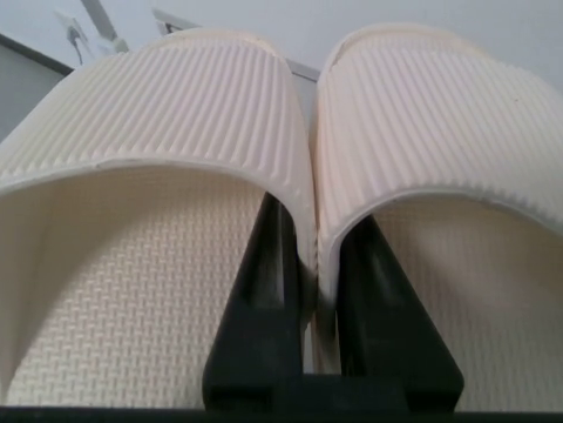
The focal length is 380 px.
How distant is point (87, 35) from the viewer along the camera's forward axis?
0.99m

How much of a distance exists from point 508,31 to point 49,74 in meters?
1.59

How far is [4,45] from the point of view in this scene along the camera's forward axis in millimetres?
1461

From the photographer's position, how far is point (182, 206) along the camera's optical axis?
0.15 metres

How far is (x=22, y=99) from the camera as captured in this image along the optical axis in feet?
4.63

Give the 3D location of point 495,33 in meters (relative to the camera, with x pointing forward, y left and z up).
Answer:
(0.273, -0.153, 0.127)

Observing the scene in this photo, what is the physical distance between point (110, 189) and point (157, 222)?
0.068 feet

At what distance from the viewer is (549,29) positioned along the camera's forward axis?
0.897 feet

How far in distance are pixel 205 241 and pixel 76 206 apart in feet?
0.16

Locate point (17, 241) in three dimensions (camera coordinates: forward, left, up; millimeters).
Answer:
(123, 84, -10)

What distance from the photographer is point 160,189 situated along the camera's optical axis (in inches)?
5.77

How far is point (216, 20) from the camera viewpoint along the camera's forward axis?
30.6 centimetres

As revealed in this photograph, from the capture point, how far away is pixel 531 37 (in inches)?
10.68

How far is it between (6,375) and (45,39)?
1.40 meters

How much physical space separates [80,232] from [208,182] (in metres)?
0.05

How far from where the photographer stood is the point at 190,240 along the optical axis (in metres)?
0.14

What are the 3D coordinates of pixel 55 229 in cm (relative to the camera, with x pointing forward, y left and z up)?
(13.5, 7.9, -0.6)
